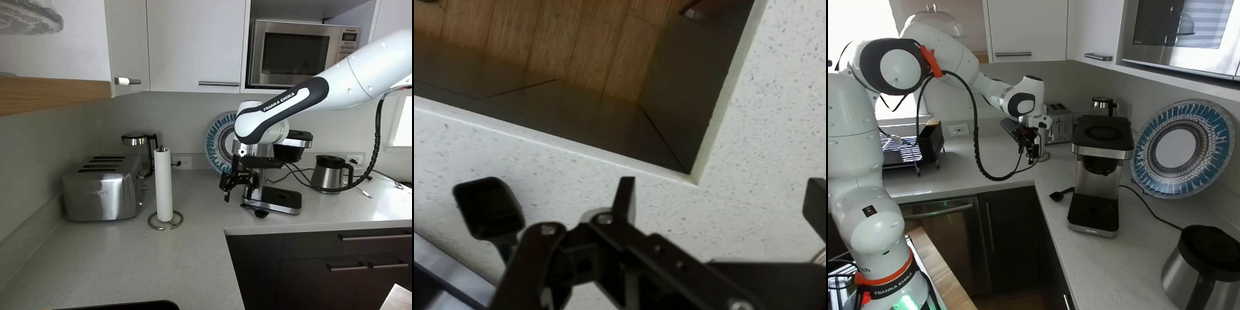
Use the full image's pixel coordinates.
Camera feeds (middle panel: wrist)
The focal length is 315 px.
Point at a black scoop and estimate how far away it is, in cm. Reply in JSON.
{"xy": [488, 208], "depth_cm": 27.2}
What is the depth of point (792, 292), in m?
0.09
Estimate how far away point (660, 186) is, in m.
0.30
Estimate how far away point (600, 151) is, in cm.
30.2
